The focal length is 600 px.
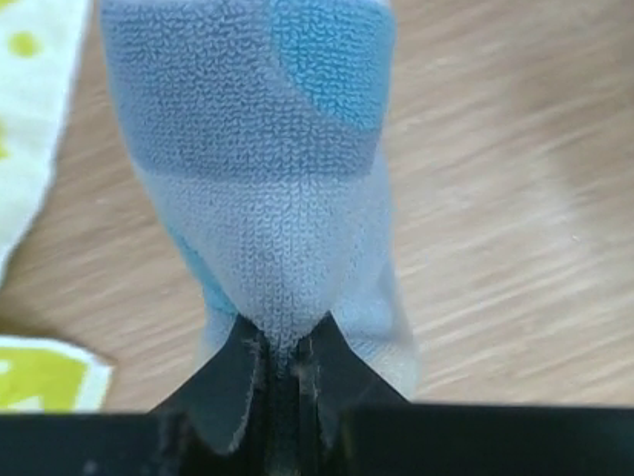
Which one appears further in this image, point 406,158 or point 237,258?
point 406,158

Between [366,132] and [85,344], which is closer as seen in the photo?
[366,132]

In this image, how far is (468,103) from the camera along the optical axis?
0.320 meters

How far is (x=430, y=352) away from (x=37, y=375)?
0.742 feet

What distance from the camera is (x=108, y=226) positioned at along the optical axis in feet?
1.100

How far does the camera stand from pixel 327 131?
0.370 feet

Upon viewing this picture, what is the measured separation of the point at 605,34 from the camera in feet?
1.027

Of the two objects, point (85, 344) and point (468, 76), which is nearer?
point (468, 76)

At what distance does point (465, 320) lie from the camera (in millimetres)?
338

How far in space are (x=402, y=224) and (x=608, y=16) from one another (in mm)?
150

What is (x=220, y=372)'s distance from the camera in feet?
0.314

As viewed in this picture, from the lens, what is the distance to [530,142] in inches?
12.69

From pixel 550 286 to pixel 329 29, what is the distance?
0.869ft

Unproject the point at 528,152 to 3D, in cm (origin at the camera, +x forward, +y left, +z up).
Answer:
(32.3, -11.3, 4.5)

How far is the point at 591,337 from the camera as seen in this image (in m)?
0.337

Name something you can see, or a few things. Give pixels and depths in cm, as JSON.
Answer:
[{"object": "rolled light-blue terry towel", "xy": [249, 145], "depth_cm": 10.9}]

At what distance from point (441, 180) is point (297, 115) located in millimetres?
228

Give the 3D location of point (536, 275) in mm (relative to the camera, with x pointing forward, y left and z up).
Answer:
(333, -121, -21)
